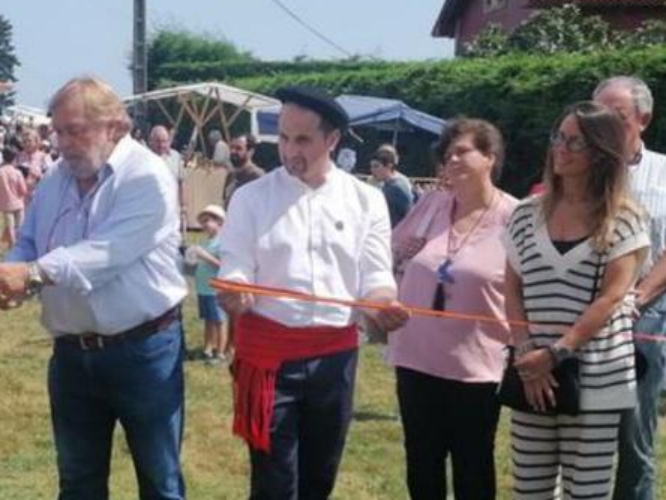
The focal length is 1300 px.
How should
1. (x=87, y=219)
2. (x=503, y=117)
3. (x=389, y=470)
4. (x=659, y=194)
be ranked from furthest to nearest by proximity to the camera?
(x=503, y=117)
(x=389, y=470)
(x=659, y=194)
(x=87, y=219)

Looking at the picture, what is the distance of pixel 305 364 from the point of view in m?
4.46

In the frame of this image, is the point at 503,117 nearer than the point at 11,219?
No

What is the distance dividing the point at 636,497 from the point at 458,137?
5.52ft

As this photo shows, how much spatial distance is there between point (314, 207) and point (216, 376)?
576cm

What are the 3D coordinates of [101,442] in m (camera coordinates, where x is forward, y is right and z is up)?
(4.56, -0.82, -0.69)

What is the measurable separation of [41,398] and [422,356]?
4184 millimetres

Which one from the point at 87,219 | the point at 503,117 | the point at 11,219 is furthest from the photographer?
the point at 503,117

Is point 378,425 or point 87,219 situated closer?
point 87,219

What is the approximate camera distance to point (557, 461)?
503 cm

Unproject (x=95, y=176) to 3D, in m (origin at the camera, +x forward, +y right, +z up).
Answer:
(4.39, -0.81, 0.25)

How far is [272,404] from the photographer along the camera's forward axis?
14.4 ft

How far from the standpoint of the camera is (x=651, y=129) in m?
17.7

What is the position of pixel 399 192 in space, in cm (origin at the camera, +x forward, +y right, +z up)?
(1221, 59, 52)

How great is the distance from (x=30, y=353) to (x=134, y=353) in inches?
264

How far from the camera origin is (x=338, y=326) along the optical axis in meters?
4.49

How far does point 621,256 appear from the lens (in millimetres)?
4731

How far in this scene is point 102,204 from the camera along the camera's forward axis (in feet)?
14.2

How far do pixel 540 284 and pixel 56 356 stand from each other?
1784mm

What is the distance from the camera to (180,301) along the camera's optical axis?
4.58 metres

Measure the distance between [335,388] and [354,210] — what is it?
0.63 m

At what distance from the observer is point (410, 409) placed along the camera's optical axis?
18.3 ft
